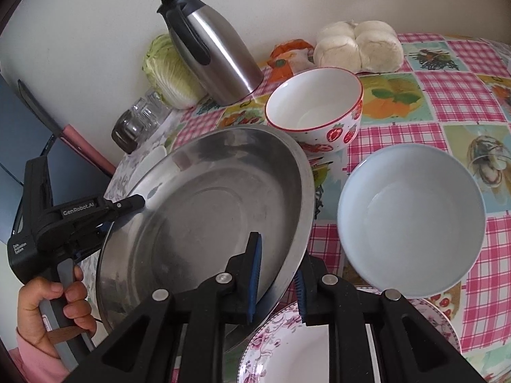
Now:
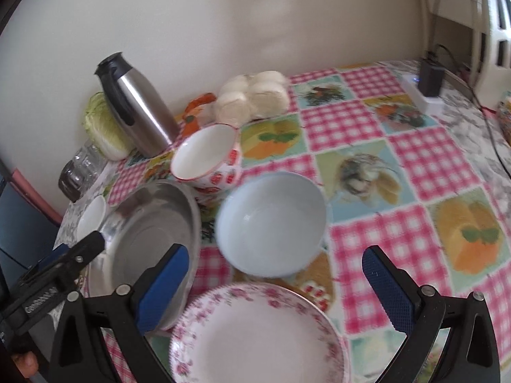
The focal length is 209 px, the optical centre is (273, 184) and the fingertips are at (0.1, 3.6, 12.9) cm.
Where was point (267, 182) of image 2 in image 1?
[405, 153]
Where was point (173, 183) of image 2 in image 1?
[271, 132]
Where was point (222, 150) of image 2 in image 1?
[337, 99]
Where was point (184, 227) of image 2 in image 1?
[269, 196]
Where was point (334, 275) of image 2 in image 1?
[463, 281]
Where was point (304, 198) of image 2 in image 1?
[452, 183]
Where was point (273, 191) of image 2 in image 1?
[412, 166]
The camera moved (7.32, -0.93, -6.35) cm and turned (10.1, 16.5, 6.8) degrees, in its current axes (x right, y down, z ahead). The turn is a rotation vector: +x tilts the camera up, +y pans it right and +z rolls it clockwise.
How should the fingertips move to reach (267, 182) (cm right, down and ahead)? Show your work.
Match in image 1: (405, 153)
Lens distortion: too large to triangulate
Depth ≈ 23.8 cm
Right of the camera = (x − centre x) × depth ÷ focal length = (267 − 273) × 23.8 ÷ 209 = -0.7 cm
Down from the camera = (y − centre y) × depth ÷ focal length = (182 − 184) × 23.8 ÷ 209 = -0.2 cm
Offset = (right, down, depth) − fingertips = (-0.7, -0.2, 23.8) − (0.1, 3.6, 12.9) = (-0.8, -3.8, 10.9) cm
If I closed now, would that point be between the fingertips? no
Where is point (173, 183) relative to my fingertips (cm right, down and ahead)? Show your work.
Match in image 1: (271, 132)
Lens distortion: too large to triangulate
Depth ≈ 26.6 cm
Right of the camera ≈ -13.9 cm
Down from the camera ≈ -0.1 cm
Offset = (right, down, depth) − fingertips = (-13.9, -0.1, 26.6) − (0.1, 3.6, 12.9) = (-14.0, -3.7, 13.7) cm
If I closed now, would that point be between the fingertips? no
